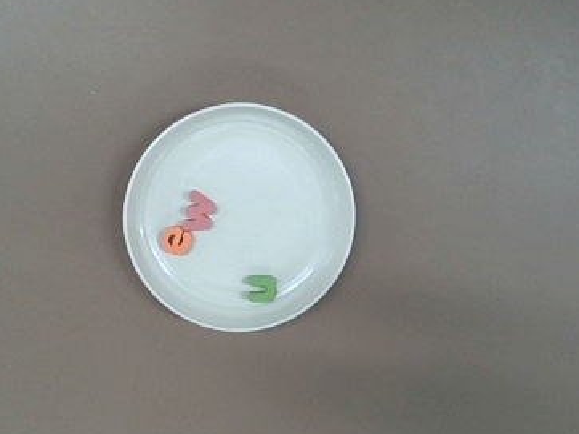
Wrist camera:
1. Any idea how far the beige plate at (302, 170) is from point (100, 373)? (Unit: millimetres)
266
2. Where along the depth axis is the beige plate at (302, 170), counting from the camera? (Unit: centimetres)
54.3
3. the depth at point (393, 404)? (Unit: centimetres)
59.7
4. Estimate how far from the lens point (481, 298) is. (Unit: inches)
23.2
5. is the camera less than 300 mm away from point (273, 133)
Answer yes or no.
no
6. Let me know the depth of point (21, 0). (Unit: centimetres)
50.1
